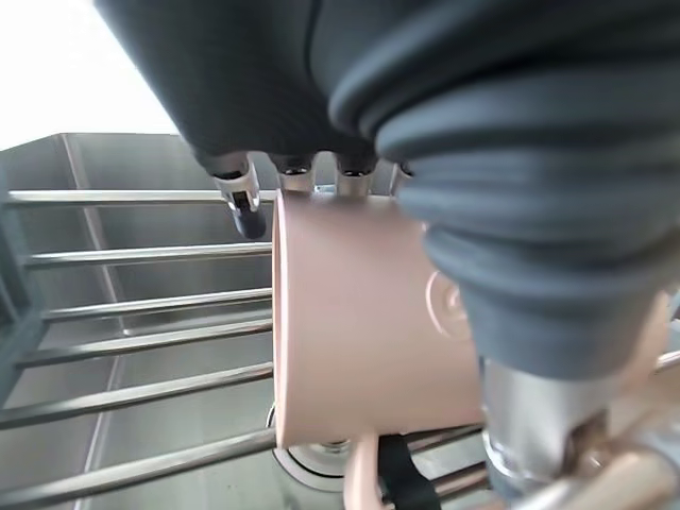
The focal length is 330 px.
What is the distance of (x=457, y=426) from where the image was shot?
10.8 centimetres

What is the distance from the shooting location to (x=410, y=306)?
0.313ft

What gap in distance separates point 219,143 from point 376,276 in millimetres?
59

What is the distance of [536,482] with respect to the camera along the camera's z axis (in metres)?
0.075

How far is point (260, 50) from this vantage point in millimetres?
66

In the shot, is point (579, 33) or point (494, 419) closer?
point (579, 33)

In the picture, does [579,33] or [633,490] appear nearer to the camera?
[579,33]

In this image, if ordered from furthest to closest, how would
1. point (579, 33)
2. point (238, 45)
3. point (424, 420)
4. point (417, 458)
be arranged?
point (417, 458), point (424, 420), point (238, 45), point (579, 33)

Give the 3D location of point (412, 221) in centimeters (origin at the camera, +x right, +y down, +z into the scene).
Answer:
(2.1, -1.7, 10.6)

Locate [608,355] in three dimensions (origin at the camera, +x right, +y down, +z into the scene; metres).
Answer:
(0.047, 0.015, 0.061)

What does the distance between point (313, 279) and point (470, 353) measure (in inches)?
2.01

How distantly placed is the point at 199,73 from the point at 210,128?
0.017 metres

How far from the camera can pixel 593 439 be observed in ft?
0.228

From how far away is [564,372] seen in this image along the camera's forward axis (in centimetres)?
6.2

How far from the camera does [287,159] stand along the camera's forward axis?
0.140m

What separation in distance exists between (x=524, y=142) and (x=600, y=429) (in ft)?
0.200

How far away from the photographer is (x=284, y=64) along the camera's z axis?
6.9cm

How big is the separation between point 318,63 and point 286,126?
0.083 feet

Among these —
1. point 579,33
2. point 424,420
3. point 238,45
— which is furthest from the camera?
point 424,420

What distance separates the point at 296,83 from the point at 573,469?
105 millimetres

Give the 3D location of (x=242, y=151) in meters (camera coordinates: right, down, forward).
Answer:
(-0.034, -0.040, 0.108)

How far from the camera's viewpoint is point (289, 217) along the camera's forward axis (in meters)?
0.105

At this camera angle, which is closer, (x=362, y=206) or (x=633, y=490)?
(x=633, y=490)
